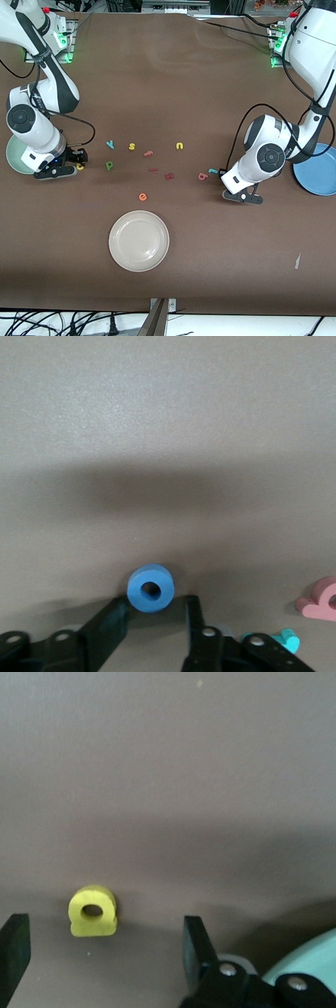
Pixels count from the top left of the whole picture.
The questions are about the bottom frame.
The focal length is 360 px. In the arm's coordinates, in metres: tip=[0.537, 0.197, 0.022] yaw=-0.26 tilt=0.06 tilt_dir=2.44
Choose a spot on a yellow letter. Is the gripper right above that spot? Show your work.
Yellow letter: pixel (94, 911)
Going straight down, the gripper lands at: (113, 913)
Gap right in the picture ≈ -0.011 m
Gap up in the picture ≈ -0.001 m
Picture right, in the arm's axes = (cos(yaw), sin(yaw)) = (cos(-0.26), sin(-0.26)) = (0.966, -0.257)
Picture up, in the arm's axes = (-sin(yaw), cos(yaw)) = (0.257, 0.966)
Move = gap right · picture right + gap up · picture up = -0.011 · (0.966, -0.257) + (-0.001) · (0.257, 0.966) = (-0.011, 0.002) m
New position = tip + move = (0.537, 0.197) + (-0.011, 0.002) = (0.526, 0.199) m
Length of the move = √((-0.011)² + 0.002²) = 0.011 m
Lined up (within 0.02 m)? 0.011 < 0.02, so yes
